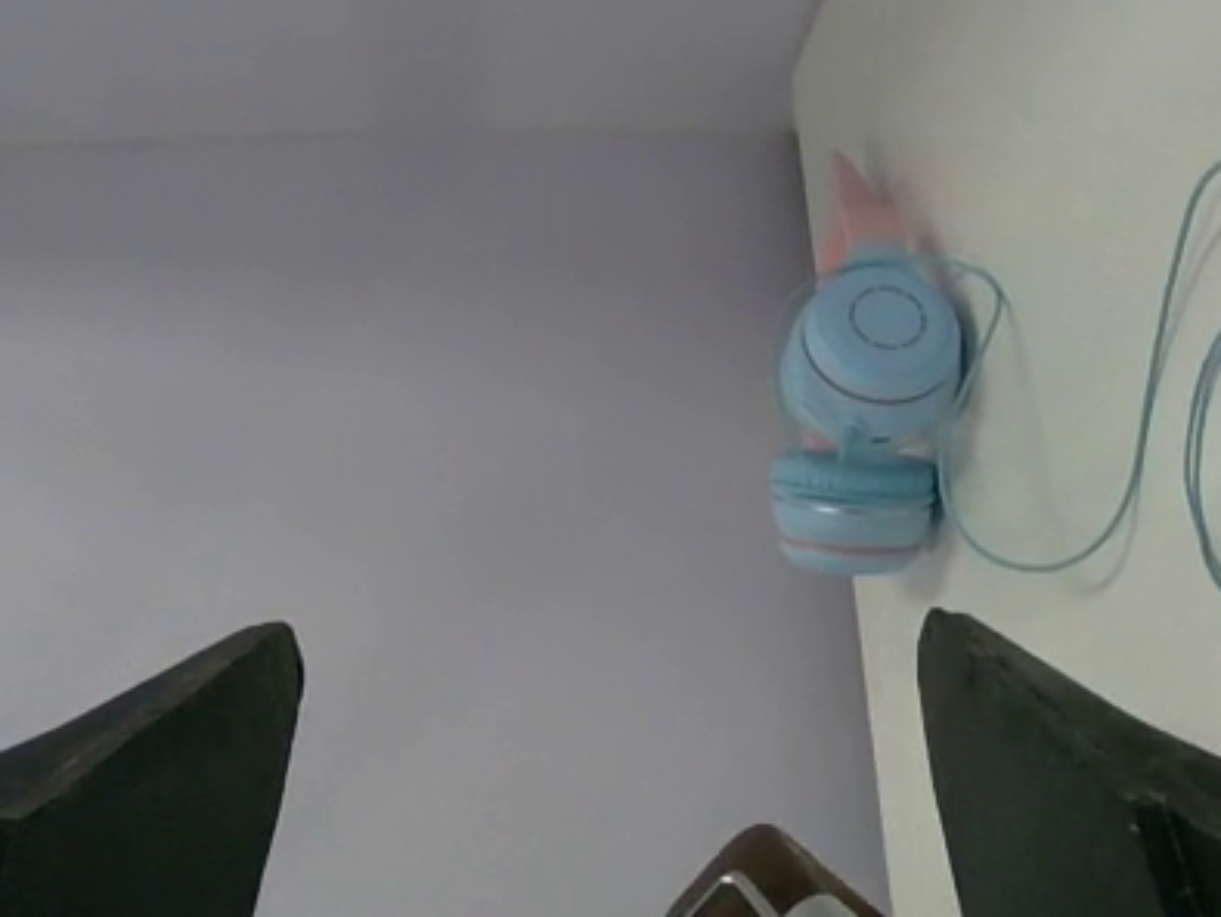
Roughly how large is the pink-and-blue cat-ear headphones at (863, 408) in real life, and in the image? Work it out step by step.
Real size ≈ 14.9 cm
Edges: (825, 572), (900, 255)
Size in pixels = √((900 - 825)² + (572 - 255)²) = 326 px
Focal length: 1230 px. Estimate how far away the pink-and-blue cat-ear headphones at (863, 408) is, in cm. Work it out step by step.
Depth = focal length × real size / size in pixels = 1230 × 14.9 / 326 = 56.2 cm
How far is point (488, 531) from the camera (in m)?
0.784
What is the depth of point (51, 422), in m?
0.769
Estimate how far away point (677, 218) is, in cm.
85.9
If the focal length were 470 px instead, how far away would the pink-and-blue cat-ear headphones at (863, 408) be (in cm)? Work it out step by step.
Depth = focal length × real size / size in pixels = 470 × 14.9 / 326 = 21.5 cm
